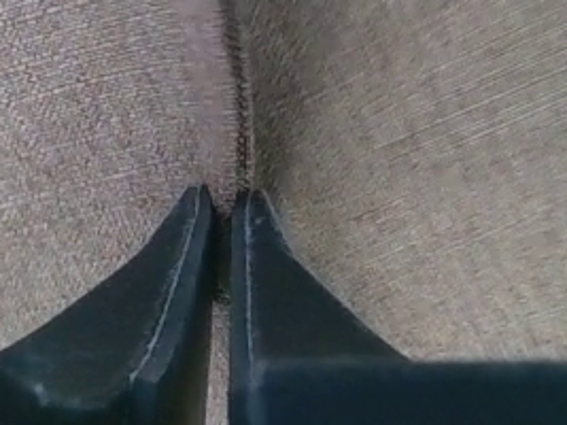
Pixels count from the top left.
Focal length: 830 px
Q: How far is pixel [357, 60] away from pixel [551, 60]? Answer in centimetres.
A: ~3.8 centimetres.
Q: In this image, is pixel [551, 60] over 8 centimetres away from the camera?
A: Yep.
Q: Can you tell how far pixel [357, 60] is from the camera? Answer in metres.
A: ~0.161 metres.
